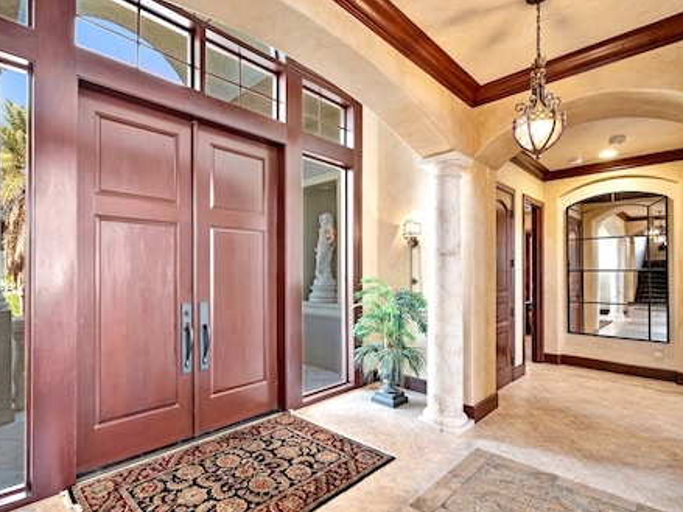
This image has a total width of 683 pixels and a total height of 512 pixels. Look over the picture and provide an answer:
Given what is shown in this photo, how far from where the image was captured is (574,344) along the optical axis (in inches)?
241

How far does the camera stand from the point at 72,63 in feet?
7.44

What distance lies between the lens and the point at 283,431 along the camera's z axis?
3.25m

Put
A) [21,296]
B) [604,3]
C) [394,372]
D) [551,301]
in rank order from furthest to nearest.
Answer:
[551,301] > [394,372] > [604,3] > [21,296]

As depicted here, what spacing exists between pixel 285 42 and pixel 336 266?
2875mm

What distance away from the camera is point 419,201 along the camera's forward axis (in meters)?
4.57

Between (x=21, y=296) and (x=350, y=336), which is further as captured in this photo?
(x=350, y=336)

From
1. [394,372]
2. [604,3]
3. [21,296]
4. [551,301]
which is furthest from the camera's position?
[551,301]

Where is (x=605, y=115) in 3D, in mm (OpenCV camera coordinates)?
(2088, -1132, 3531)

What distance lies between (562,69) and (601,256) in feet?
12.2

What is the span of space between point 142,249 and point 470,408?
3109mm

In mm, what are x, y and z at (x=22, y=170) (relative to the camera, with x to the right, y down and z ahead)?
(-1960, -525, 2169)

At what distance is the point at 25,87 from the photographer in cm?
215

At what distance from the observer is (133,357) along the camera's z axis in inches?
105

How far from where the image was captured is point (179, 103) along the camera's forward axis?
9.43ft

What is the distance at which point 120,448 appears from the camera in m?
2.57

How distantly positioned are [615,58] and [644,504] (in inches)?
112

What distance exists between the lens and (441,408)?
3.61 m

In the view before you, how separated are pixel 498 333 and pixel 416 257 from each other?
51.8 inches

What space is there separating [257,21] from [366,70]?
2.69ft

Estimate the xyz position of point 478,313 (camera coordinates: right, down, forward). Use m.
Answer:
(1.20, 0.52, 3.80)

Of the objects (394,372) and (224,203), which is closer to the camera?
(224,203)

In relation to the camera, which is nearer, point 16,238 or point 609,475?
point 16,238
